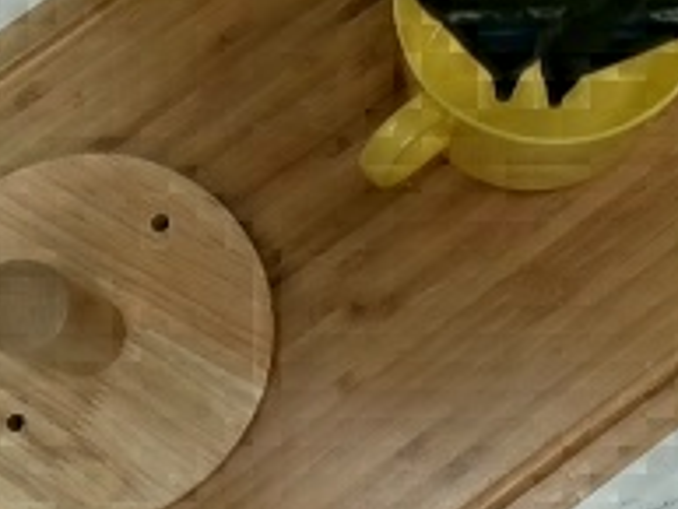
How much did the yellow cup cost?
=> Can't tell from the photo.
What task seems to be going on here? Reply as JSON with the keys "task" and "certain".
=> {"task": "moving the gripper at or over the yellow cup, perhaps to handle it", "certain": false}
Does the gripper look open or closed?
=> Its two dark tips are close together with a small gap between them, so it looks nearly closed.
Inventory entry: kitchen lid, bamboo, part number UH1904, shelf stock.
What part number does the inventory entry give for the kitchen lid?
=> The part number given is UH1904.
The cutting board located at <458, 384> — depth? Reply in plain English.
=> 42.2 centimetres.
